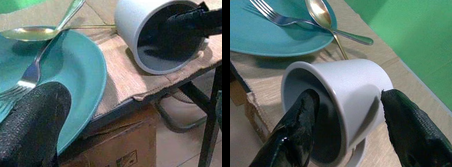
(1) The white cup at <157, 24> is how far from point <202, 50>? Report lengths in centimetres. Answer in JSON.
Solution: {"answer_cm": 7.2}
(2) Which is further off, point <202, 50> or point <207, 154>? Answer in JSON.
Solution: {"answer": "point <207, 154>"}
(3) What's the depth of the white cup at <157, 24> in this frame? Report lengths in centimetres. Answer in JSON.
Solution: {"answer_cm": 26.6}
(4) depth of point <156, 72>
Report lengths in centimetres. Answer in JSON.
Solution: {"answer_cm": 26.0}
